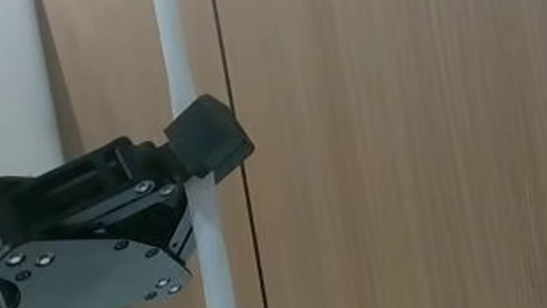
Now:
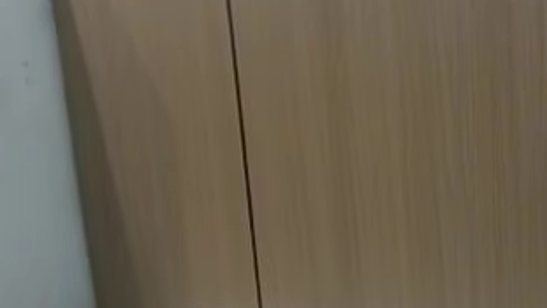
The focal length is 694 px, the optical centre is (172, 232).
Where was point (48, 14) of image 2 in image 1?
[52, 125]
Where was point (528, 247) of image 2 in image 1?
out of view
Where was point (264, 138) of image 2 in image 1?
[277, 241]
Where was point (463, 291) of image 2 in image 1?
out of view
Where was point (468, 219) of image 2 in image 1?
out of view
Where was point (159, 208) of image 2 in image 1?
out of view
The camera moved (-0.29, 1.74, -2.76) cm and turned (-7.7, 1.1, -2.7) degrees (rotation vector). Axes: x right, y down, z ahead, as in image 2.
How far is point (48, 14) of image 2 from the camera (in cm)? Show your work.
In image 1: (52, 125)
Lens distortion: small
Corrected for the turn = (52, 125) rotated by (7.7, -1.1, 2.7) degrees = (42, 20)
Disparity in x = 42 - 48 = -6 px, too small to triangulate
Depth ≈ 93.7 cm
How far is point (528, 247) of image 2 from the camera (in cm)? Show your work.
In image 1: out of view, so can't triangulate
Depth ≈ 46.6 cm
